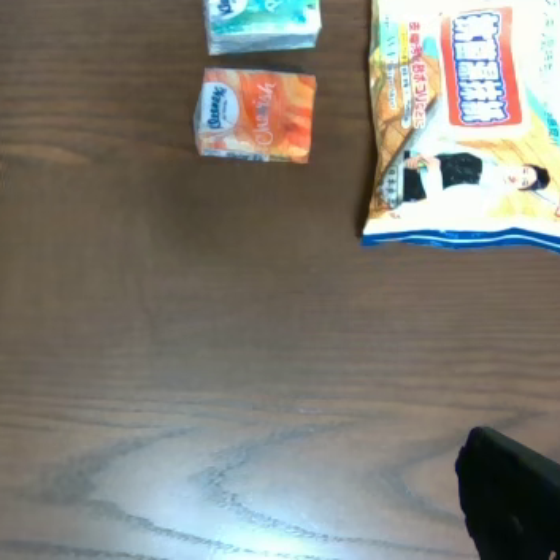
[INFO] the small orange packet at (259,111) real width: 7.3 centimeters.
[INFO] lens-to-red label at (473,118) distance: 30.9 centimeters.
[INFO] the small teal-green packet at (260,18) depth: 33.3 centimeters.
